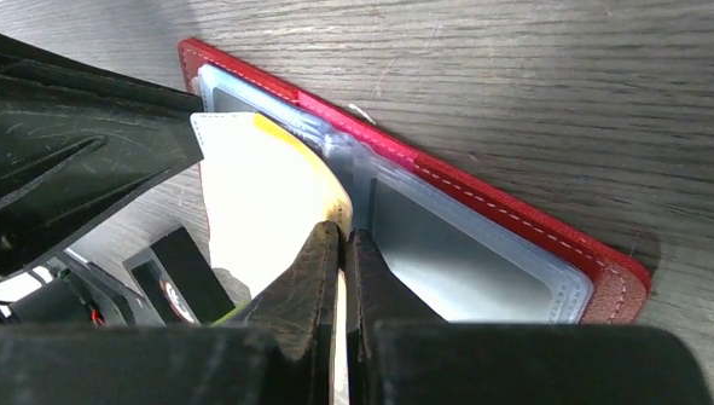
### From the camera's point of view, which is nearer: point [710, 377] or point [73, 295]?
point [710, 377]

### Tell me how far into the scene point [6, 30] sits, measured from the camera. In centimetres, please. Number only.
31.3

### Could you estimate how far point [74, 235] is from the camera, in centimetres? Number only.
17.1

